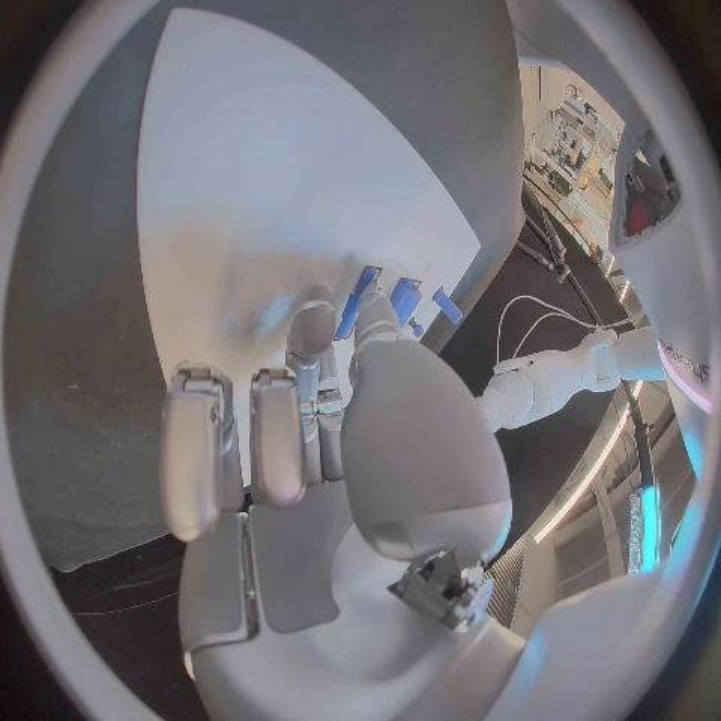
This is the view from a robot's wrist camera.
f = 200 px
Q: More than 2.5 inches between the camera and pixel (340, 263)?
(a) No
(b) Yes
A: b
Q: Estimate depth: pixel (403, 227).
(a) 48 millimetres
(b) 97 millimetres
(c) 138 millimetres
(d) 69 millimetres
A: c
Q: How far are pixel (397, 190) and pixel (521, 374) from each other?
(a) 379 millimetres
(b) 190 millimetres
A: a
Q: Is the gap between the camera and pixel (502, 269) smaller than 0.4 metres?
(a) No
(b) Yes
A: a
